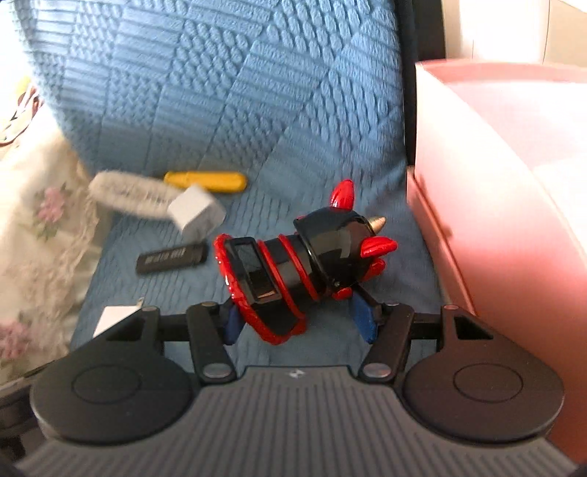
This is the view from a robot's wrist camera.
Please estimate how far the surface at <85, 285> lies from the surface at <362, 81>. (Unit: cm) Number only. 32.4
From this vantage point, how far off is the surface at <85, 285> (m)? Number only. 0.223
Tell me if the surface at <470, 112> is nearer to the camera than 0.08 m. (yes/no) no
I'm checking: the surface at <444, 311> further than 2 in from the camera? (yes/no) yes
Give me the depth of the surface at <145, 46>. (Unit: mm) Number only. 138
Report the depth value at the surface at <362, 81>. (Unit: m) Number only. 0.155
